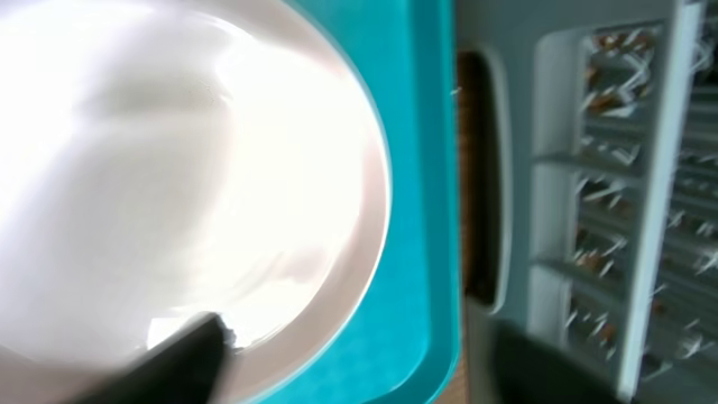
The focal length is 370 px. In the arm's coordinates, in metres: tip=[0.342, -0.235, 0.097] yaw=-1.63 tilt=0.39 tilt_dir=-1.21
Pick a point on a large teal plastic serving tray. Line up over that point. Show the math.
Large teal plastic serving tray: pixel (387, 363)
Spot straight below the gripper: (290, 217)
Error right in the image ≈ 0.057 m
Error up in the image ≈ -0.108 m
Image right, in the arm's axes = (cos(yaw), sin(yaw)) = (cos(-1.63), sin(-1.63)) = (-0.059, -0.998)
Image up, in the arm's axes = (-sin(yaw), cos(yaw)) = (0.998, -0.059)
Move = error right * image right + error up * image up = 0.057 * (-0.059, -0.998) + (-0.108) * (0.998, -0.059) = (-0.111, -0.051) m
Target = tip + move = (0.342, -0.235) + (-0.111, -0.051) = (0.231, -0.286) m
Length of the move = sqrt((-0.111)^2 + (-0.051)^2) = 0.122 m
Lined up already (within 0.02 m)? 0.122 >= 0.02, so no
